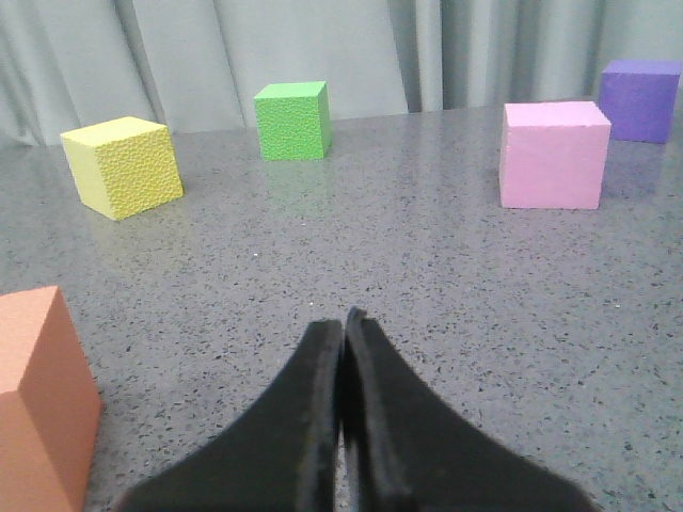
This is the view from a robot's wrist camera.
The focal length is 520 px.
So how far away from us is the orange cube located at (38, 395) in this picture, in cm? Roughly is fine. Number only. 17
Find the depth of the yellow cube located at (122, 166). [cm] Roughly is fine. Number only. 39
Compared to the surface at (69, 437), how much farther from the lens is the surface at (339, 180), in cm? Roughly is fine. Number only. 26
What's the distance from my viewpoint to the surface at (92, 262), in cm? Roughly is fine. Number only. 35
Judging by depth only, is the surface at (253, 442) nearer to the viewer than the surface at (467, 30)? yes
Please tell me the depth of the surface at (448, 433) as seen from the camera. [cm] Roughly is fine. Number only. 7
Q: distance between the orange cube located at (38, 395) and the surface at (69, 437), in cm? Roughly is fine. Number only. 3
